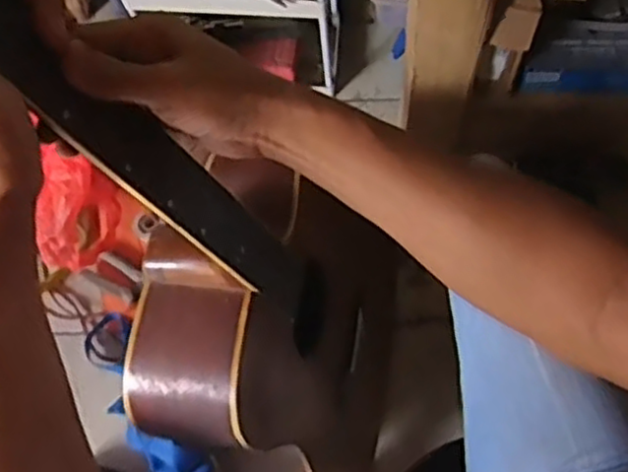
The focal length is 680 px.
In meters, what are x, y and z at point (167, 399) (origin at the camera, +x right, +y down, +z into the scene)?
(-0.118, 0.128, 0.627)

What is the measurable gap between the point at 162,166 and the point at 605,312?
291 millimetres

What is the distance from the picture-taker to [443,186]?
0.393 metres

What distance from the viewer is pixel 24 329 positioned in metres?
0.366

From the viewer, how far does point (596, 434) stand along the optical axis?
1.885 ft

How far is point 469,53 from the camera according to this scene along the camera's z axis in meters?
0.756

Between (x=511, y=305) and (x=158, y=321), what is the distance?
34.0cm

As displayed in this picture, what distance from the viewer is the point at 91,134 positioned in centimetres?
40.0

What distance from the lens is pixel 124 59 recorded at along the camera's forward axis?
0.393 metres

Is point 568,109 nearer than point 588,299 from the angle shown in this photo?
No

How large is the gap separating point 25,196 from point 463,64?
21.92 inches

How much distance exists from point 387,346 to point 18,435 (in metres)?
0.790

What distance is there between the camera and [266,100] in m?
0.395

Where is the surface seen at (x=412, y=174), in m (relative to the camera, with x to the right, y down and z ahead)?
(0.058, -0.037, 0.395)

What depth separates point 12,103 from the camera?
0.337 m

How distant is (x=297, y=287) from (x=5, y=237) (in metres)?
0.377

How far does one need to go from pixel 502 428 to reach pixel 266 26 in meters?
0.833

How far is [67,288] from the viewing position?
1.159 meters

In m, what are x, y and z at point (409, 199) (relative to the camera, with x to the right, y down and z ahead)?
(0.058, -0.023, 0.402)
